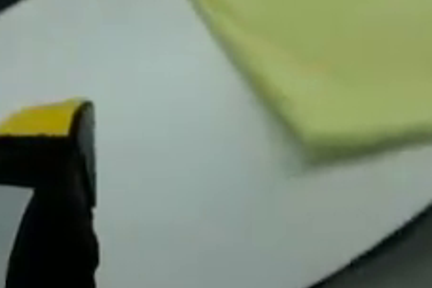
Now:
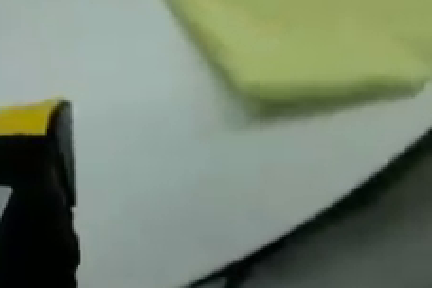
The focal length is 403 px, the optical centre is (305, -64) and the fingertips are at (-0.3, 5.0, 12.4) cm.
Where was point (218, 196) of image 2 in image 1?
[272, 238]
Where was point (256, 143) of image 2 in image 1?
[309, 188]
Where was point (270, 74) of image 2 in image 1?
[322, 121]
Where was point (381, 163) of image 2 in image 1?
[424, 204]
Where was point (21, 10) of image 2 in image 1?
[69, 53]
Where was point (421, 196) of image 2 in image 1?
out of view
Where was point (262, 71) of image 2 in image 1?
[314, 118]
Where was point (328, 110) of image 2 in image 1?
[377, 156]
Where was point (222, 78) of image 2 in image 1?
[276, 126]
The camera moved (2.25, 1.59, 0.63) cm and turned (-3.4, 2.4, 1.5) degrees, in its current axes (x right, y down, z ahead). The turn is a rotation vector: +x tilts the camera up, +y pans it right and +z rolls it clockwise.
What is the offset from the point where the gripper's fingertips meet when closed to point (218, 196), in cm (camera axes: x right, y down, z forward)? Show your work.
Same point in image 1: (272, 238)
Lens distortion: too large to triangulate
Estimated depth ≈ 15.9 cm
Right of the camera ≈ -4.1 cm
Down from the camera ≈ 12.3 cm
Offset = (right, down, depth) - fingertips = (-4.1, 12.3, 15.9) - (-0.3, 5.0, 12.4) = (-3.8, 7.3, 3.5) cm
Would closing now pinch that exact spot? no
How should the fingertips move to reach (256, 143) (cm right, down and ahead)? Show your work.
Same point in image 1: (309, 188)
Lens distortion: too large to triangulate
Estimated depth ≈ 18.3 cm
Right of the camera ≈ -2.5 cm
Down from the camera ≈ 10.4 cm
Offset = (right, down, depth) - fingertips = (-2.5, 10.4, 18.3) - (-0.3, 5.0, 12.4) = (-2.2, 5.4, 5.9) cm
Would closing now pinch that exact spot? no
